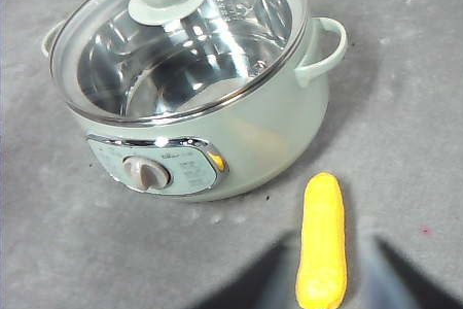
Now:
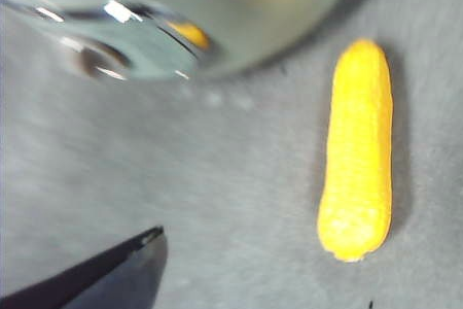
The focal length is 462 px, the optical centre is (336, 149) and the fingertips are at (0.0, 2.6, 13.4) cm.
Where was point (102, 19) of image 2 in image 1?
[165, 145]
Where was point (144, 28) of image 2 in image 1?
[191, 151]
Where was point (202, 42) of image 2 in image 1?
[222, 167]
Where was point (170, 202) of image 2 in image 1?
[177, 294]
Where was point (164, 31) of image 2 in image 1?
[203, 154]
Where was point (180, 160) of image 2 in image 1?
[187, 263]
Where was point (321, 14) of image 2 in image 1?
[295, 158]
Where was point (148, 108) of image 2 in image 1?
[163, 227]
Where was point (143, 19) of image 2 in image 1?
[191, 146]
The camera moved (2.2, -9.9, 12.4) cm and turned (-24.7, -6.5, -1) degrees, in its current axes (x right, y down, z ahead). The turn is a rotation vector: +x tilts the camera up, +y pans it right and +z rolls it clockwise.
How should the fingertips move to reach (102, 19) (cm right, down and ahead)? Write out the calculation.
Match in image 1: (165, 145)
Lens distortion: small
Corrected for the turn = (165, 145) rotated by (24.7, 6.5, 1) degrees = (211, -67)
Shift in x = 211 - 102 = 109 px
Pixels from centre = 211 - 336 = -125 px
Depth = (focal length * move right - pixels from centre * move ahead) / shift = (462 * 2.2 - (-125) * 12.4) / 109 = (1016.4 - (-1550)) / 109 = 2566.4 / 109 = 23.5 cm
Right of the camera ≈ -11.8 cm
Down from the camera ≈ -6.6 cm
Offset = (right, down, depth) - fingertips = (-11.8, -6.6, 23.5) - (0.0, 2.6, 13.4) = (-11.8, -9.2, 10.1) cm
Between the fingers? no
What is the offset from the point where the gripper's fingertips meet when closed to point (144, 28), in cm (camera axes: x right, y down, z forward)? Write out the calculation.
Match in image 1: (191, 151)
Lens distortion: small
Corrected for the turn = (191, 151) rotated by (24.7, 6.5, 1) degrees = (238, -60)
Shift in x = 238 - 144 = 94 px
Pixels from centre = 238 - 336 = -98 px
Depth = (focal length * move right - pixels from centre * move ahead) / shift = (462 * 2.2 - (-98) * 12.4) / 94 = (1016.4 - (-1215.2)) / 94 = 2231.6 / 94 = 23.7 cm
Right of the camera = (x - centre x) * depth / focal length = (144 - 336) * 23.7 / 462 = -9.8 cm
Down from the camera = (y - centre y) * depth / focal length = (28 - 149) * 23.7 / 462 = -6.2 cm
Offset = (right, down, depth) - fingertips = (-9.8, -6.2, 23.7) - (0.0, 2.6, 13.4) = (-9.8, -8.8, 10.3) cm
Between the fingers? no
